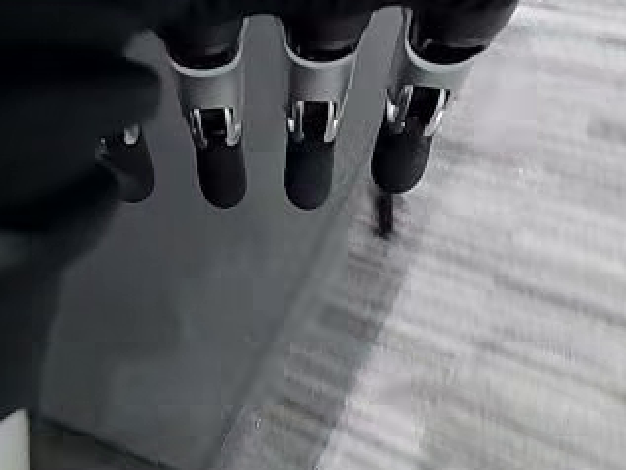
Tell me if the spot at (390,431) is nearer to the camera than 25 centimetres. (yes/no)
No.

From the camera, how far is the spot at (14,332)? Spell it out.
Six centimetres.

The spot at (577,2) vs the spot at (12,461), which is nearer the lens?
The spot at (12,461).

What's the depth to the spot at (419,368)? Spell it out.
Sixty-four centimetres.

